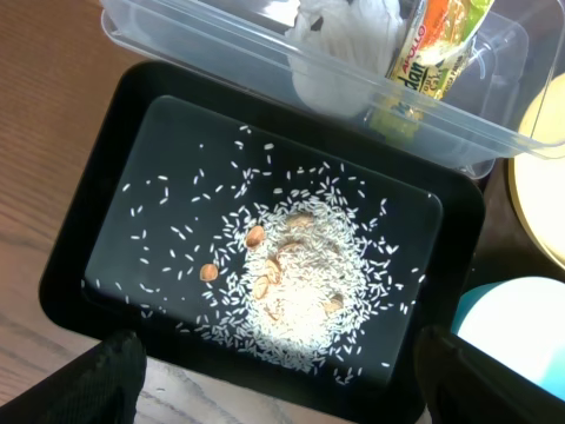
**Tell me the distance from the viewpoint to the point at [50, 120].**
285 mm

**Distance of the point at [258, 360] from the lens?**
288 mm

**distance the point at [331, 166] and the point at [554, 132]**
145 mm

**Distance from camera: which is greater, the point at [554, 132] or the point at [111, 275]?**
The point at [111, 275]

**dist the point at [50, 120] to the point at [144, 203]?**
95 mm

